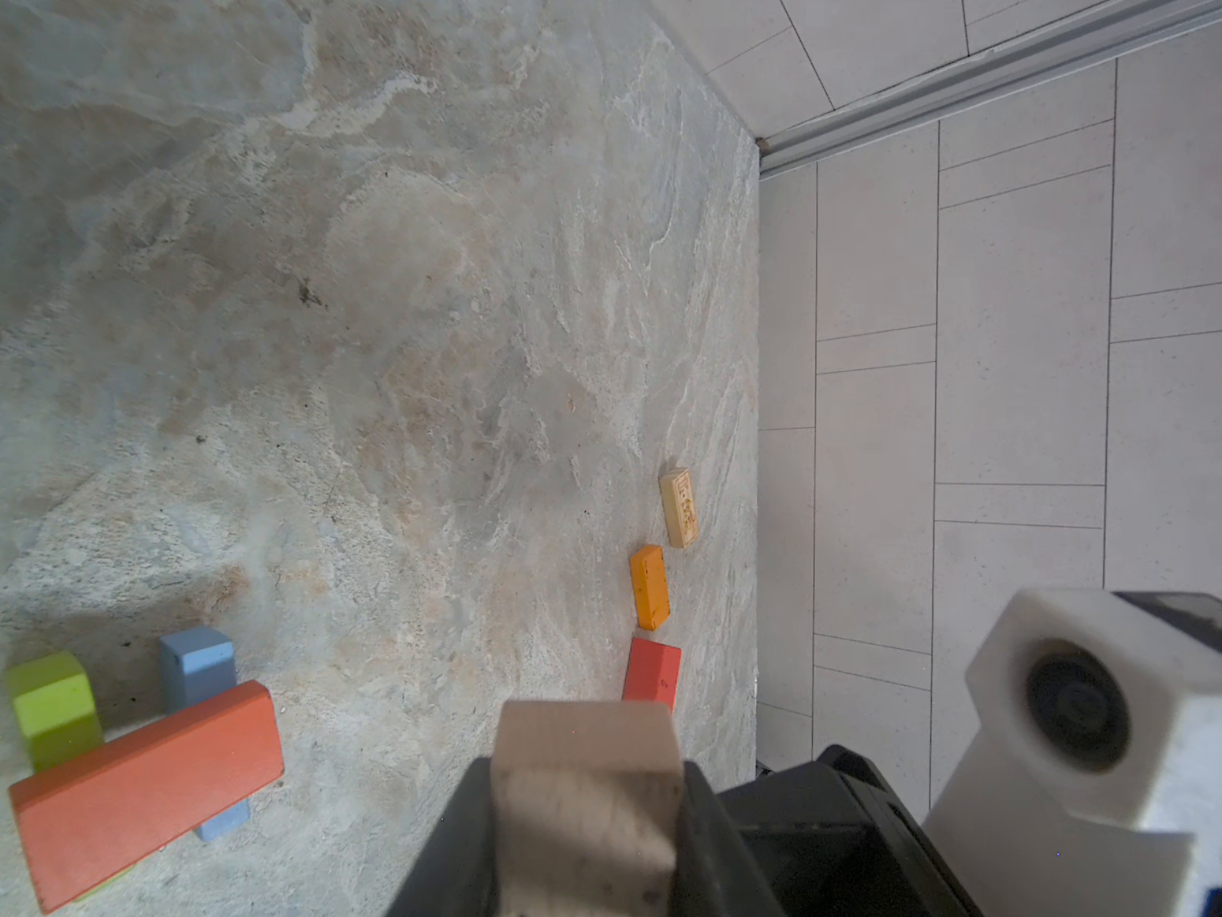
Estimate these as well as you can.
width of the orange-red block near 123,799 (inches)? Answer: 1.3 in wide.
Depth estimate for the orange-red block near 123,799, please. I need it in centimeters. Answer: Somewhere near 14.5 cm.
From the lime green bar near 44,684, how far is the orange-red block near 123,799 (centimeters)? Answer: Approximately 3.7 cm.
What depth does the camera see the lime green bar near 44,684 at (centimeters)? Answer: Looks like 14.6 cm.
